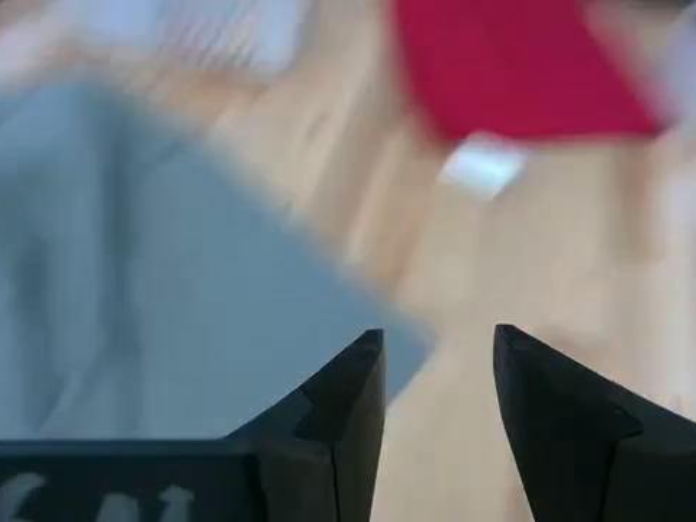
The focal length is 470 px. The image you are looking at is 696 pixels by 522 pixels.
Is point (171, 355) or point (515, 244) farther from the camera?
point (515, 244)

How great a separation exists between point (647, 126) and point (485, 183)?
0.171 metres

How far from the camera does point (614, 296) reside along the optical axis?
316mm

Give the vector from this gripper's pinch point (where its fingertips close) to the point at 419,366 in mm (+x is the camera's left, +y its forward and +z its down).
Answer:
(-23, 176, 44)

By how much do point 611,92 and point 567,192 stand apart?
0.426 feet

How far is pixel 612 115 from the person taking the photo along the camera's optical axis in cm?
39.4

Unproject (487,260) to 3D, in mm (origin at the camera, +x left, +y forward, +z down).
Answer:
(-99, 325, -1)

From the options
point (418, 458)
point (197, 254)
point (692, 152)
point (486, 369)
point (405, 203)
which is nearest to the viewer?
point (418, 458)

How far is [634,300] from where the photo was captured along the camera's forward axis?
31.5cm

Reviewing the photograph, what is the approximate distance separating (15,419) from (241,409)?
10.8 centimetres

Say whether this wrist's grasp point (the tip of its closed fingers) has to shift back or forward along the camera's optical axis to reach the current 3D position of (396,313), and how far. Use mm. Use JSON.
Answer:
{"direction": "forward", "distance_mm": 193}

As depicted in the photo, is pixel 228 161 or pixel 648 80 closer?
pixel 228 161

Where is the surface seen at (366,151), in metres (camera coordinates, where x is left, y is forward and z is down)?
(-0.015, 0.369, -0.086)

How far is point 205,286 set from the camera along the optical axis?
0.987 feet

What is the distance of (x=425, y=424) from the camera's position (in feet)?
0.877

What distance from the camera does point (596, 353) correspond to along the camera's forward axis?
0.294m

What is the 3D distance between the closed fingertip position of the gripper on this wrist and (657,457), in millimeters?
62

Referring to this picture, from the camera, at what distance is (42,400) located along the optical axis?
0.256m

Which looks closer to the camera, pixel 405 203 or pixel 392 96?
pixel 405 203

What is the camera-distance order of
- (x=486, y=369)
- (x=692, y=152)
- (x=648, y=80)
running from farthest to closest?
(x=648, y=80) → (x=692, y=152) → (x=486, y=369)

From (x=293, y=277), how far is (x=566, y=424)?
0.823 ft

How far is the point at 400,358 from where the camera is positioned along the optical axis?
285mm

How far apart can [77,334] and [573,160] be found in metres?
0.375

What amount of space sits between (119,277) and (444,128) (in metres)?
0.257

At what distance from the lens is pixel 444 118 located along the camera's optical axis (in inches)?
14.96

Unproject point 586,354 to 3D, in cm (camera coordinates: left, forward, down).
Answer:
(-15.7, 29.3, 6.1)

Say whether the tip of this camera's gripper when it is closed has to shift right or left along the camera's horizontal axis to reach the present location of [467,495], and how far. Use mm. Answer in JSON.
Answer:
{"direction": "right", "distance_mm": 45}
